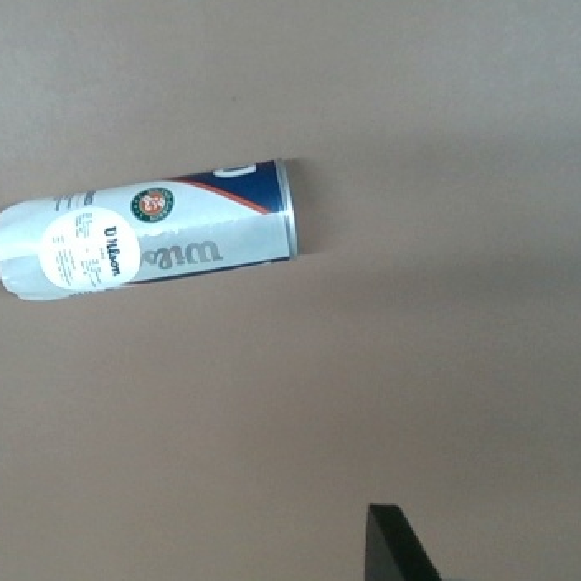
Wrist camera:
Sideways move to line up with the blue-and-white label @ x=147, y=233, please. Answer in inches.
1.6 inches to the left
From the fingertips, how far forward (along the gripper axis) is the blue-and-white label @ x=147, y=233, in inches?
about 11.1 inches
